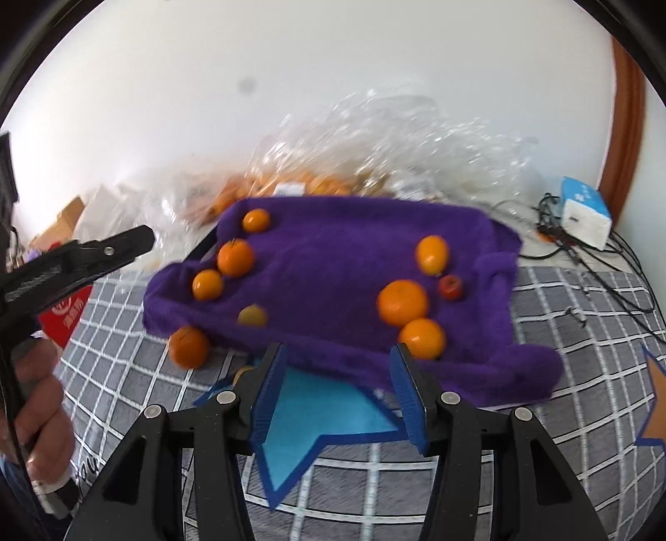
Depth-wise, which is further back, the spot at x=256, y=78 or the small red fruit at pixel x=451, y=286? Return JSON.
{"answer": "spot at x=256, y=78"}
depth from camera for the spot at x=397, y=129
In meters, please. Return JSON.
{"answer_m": 0.327}
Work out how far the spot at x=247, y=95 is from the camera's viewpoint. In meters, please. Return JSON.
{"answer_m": 0.334}
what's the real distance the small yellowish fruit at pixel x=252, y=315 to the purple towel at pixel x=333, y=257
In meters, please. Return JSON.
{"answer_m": 0.112}
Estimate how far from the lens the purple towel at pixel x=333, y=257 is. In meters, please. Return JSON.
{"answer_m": 0.275}
